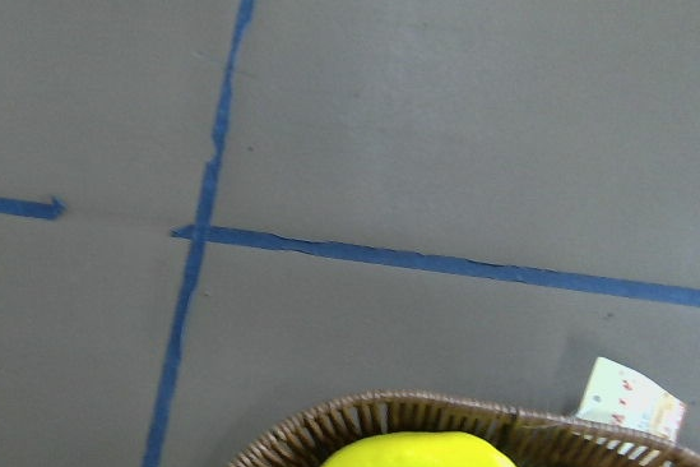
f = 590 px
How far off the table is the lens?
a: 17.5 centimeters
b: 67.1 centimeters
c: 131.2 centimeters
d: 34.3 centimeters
d
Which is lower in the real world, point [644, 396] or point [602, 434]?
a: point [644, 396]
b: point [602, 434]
a
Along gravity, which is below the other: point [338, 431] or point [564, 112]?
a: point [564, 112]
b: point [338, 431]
a
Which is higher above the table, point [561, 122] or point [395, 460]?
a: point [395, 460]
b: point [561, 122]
a
